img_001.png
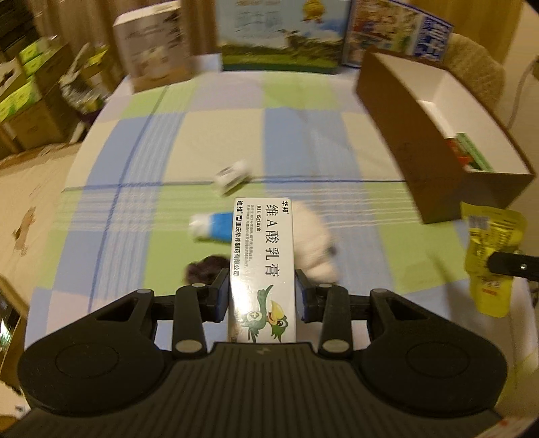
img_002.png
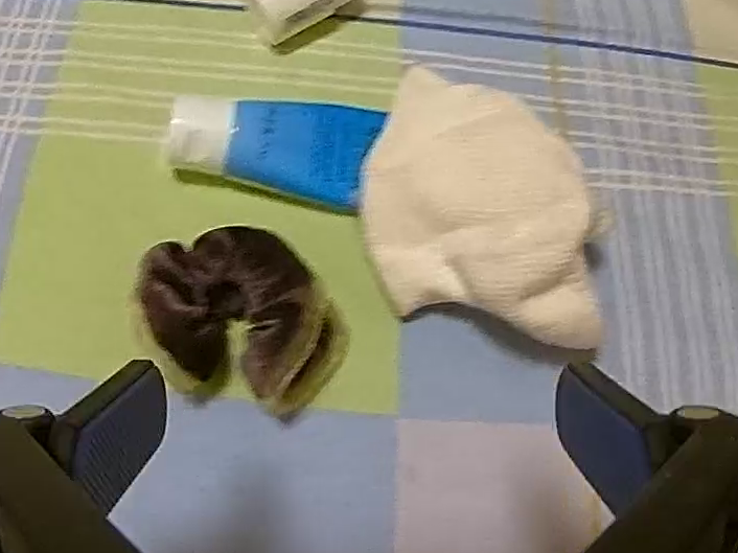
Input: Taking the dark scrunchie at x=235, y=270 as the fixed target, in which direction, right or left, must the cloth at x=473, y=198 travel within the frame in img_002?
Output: Left
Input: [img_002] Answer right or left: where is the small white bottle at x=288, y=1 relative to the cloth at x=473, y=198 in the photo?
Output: Left
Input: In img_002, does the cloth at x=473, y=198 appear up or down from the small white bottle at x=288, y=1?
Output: Down
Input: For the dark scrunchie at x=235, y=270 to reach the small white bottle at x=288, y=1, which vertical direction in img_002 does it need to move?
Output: Up
